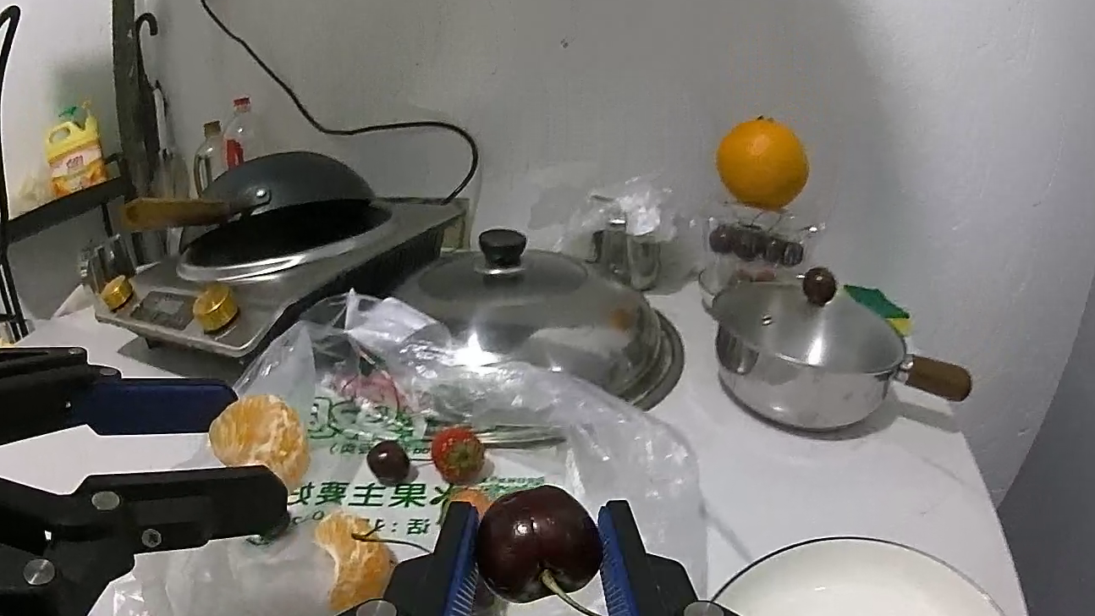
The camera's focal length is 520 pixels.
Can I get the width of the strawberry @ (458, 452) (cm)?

About 3.2 centimeters.

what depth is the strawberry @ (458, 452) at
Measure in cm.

About 30.9 centimeters.

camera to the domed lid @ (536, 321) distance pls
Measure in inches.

About 15.7 inches.

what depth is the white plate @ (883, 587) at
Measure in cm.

About 21.1 centimeters.

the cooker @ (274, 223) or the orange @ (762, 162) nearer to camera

The orange.

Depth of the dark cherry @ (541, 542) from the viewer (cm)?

About 10.7 centimeters.

